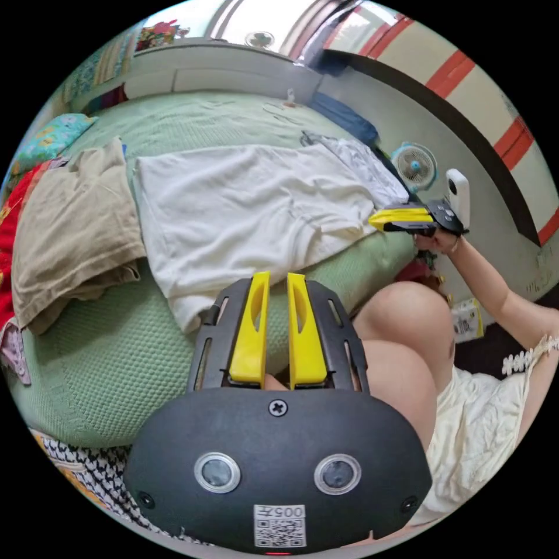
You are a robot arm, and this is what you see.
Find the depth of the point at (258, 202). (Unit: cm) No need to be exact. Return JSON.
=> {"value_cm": 30}
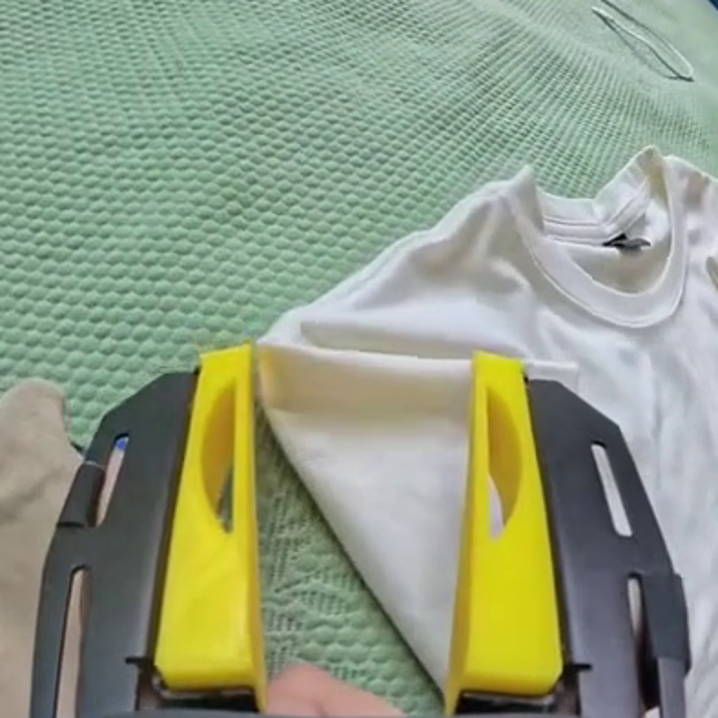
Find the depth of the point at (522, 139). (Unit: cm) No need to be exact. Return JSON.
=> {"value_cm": 35}
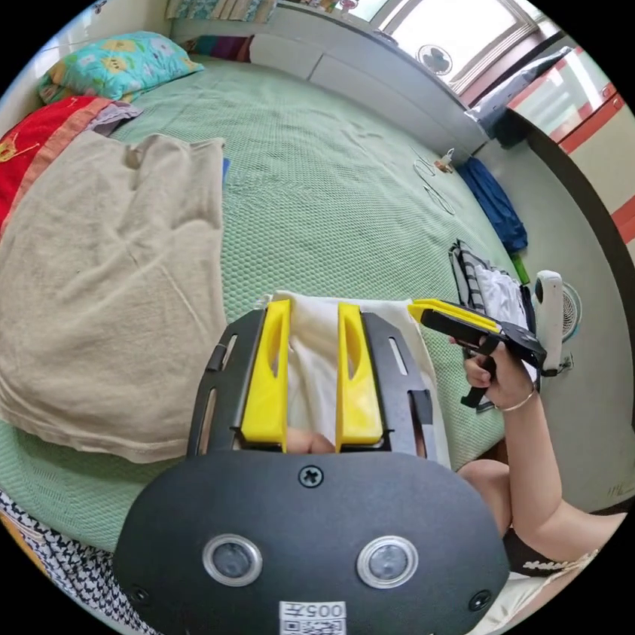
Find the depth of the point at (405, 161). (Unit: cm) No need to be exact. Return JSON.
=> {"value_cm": 74}
